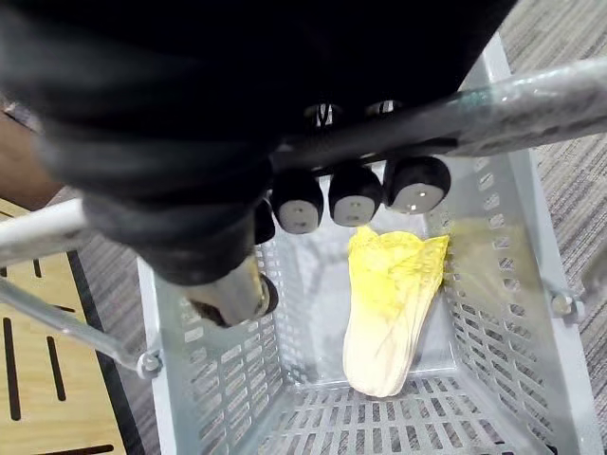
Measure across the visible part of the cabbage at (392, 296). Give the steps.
Real size ≈ 17.5 cm
Edges: (380, 398), (400, 231)
Size in pixels = sqrt((400 - 380)^2 + (398 - 231)^2) = 168 px
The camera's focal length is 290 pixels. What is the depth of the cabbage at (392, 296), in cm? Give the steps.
Depth = focal length * real size / size in pixels = 290 * 17.5 / 168 = 30.2 cm
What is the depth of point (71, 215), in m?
0.090
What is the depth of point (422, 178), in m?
0.082
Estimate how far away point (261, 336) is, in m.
0.331
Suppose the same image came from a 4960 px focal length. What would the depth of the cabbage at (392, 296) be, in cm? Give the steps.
Depth = focal length * real size / size in pixels = 4960 * 17.5 / 168 = 516.7 cm
